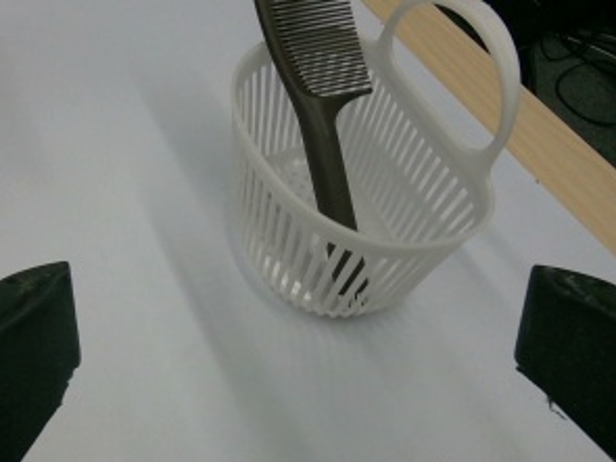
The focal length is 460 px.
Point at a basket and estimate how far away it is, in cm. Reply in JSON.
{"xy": [341, 270], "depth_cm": 20.8}
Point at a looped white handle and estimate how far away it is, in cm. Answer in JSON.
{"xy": [491, 24], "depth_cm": 17.5}
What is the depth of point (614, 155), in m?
1.223
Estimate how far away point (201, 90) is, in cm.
34.7
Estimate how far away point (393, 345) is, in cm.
25.2
